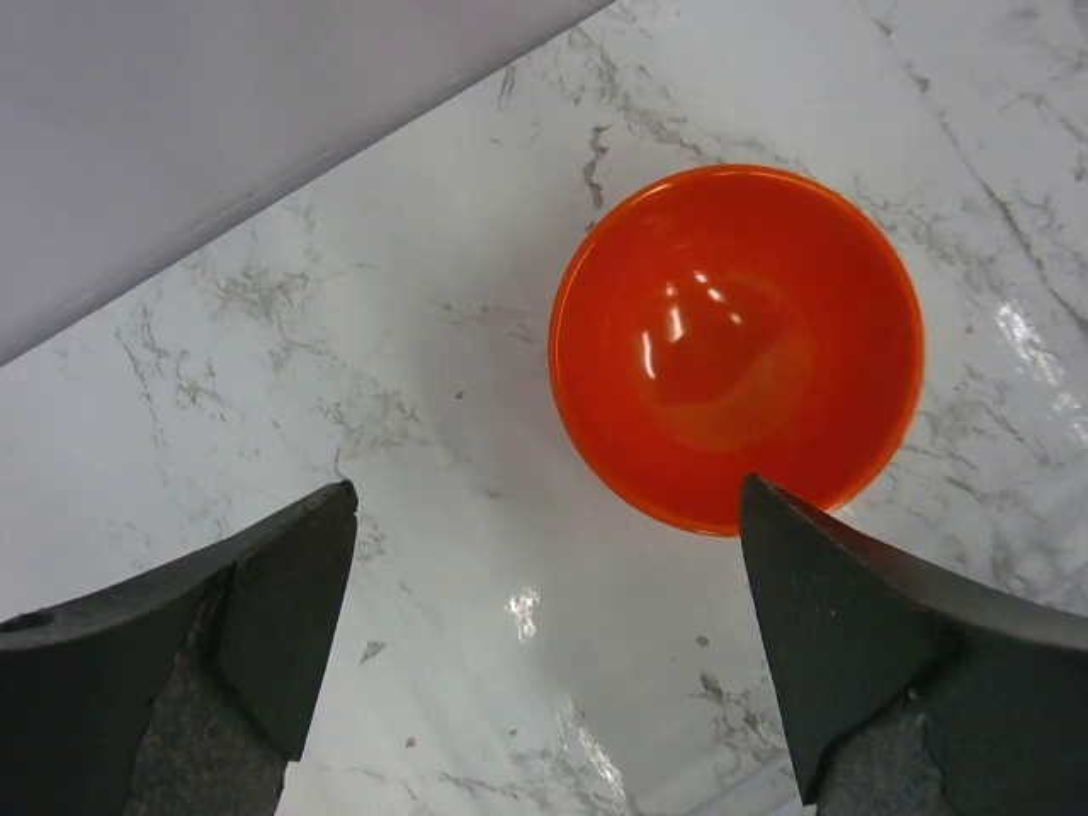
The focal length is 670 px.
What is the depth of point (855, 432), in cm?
20.4
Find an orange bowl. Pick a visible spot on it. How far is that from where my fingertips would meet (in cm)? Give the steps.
Where the fingertips would meet: at (546, 493), depth ≈ 14.9 cm
Orange bowl: at (735, 339), depth ≈ 22.9 cm
Forward = object depth − fingertip depth = 22.9 − 14.9 = 8.0 cm
Right of the fingertips ≈ 6.4 cm
Down from the fingertips ≈ -4.3 cm
Straight-line distance = √(forward² + right² + down²) = √(8.0² + 6.4² + (-4.3)²) = 11.1 cm
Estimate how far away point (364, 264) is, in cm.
26.0
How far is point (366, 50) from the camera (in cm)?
22.8
